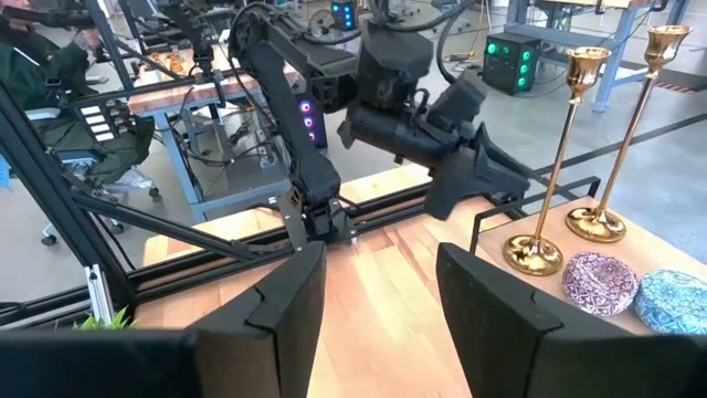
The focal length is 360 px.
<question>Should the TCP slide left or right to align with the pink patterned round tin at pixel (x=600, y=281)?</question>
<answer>Right.</answer>
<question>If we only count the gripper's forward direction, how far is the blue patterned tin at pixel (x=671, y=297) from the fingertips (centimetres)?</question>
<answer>18.3 centimetres.</answer>
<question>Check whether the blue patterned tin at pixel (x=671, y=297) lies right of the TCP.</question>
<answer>Yes.</answer>
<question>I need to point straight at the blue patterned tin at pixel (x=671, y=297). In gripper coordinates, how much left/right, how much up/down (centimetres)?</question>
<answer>Right: 28.6 centimetres, down: 14.9 centimetres.</answer>
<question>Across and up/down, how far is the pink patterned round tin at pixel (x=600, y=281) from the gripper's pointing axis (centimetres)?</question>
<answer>Right: 23.6 centimetres, down: 14.7 centimetres.</answer>
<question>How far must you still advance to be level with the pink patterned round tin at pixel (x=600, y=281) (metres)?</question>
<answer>0.207 metres.</answer>
